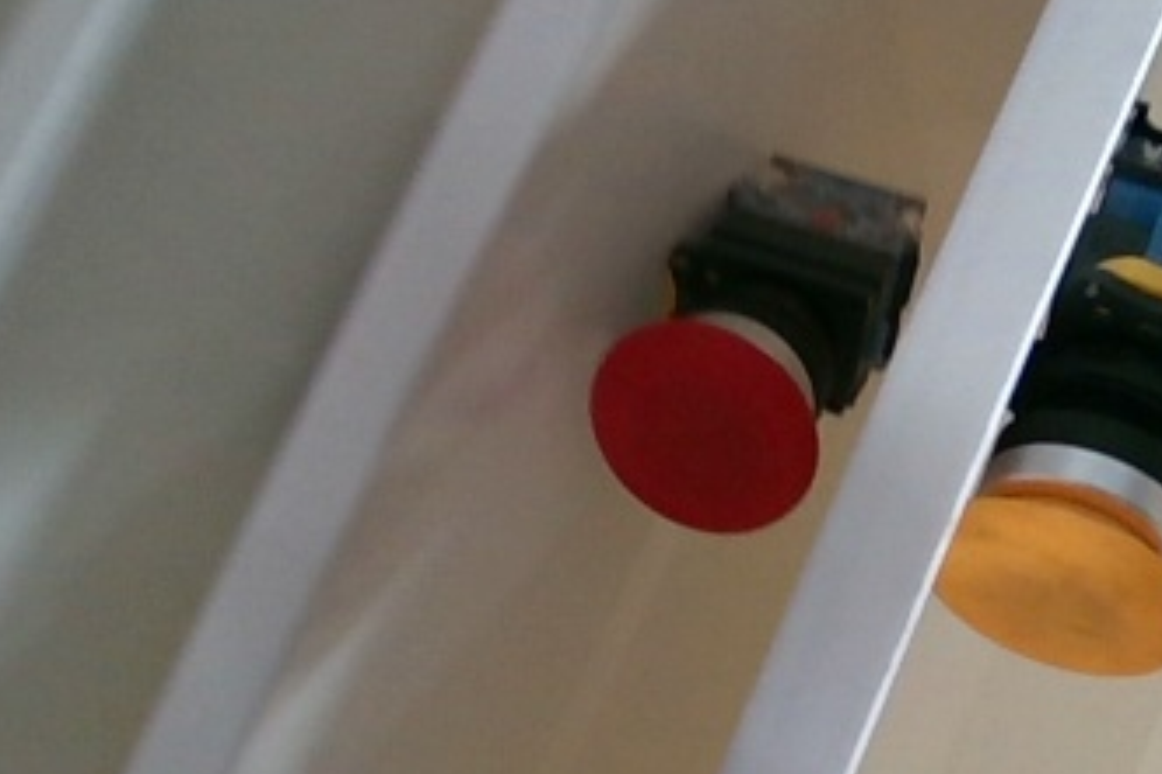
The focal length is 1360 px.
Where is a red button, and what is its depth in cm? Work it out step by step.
Pixel: (708, 422)
Endpoints: (593, 423), (817, 423)
Size in the image = 817 - 593 = 224 px
Actual size ≈ 3.5 cm
Distance from the camera = focal length * actual size / size in the image = 1360 * 3.5 / 224 = 21.2 cm
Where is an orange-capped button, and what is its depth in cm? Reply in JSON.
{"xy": [1079, 579], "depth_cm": 19.4}
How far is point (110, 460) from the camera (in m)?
0.217
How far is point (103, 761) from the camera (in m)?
0.243
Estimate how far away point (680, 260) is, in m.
0.223
